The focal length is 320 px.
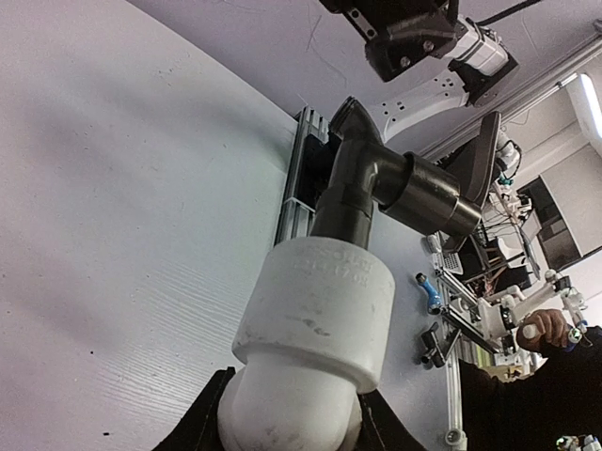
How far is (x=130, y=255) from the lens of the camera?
12.78 inches

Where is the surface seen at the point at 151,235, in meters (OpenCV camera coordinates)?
(-0.168, 0.018, 0.356)

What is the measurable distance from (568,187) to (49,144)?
5590mm

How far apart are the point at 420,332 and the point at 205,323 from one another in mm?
500

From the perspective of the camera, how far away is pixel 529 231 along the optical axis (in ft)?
7.35

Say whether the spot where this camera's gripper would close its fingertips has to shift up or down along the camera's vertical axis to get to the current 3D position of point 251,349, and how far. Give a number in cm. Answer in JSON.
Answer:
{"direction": "up", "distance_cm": 2.5}

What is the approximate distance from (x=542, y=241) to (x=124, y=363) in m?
5.37

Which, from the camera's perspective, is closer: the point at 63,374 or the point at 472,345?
the point at 63,374

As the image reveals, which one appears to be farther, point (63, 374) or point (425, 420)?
point (425, 420)

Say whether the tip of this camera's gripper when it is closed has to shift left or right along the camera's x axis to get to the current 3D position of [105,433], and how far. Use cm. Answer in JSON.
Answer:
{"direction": "left", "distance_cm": 17.4}

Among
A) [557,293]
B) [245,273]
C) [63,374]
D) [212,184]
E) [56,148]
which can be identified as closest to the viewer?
[63,374]

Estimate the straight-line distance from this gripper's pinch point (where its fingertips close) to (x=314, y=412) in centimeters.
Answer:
4.2

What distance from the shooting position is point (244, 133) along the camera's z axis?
0.57 meters

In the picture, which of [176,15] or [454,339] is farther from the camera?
[454,339]

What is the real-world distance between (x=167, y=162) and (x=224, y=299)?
0.671 feet

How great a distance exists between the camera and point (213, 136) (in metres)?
0.51

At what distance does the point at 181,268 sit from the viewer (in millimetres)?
363

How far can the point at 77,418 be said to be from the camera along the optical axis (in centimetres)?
20.6

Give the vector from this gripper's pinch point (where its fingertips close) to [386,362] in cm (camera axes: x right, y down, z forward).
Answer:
(16.5, 20.2, 42.3)

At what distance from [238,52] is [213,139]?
0.27m

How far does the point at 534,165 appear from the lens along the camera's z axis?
3.92 m

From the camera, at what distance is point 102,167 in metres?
0.34

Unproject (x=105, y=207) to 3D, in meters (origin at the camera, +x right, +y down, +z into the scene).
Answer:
(-0.216, -0.015, 0.327)

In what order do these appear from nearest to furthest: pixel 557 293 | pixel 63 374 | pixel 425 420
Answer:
pixel 63 374 < pixel 425 420 < pixel 557 293

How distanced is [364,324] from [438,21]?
0.20 meters

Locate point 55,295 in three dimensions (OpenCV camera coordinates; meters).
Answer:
(-0.231, 0.074, 0.246)

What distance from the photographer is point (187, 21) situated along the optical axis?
57.4 centimetres
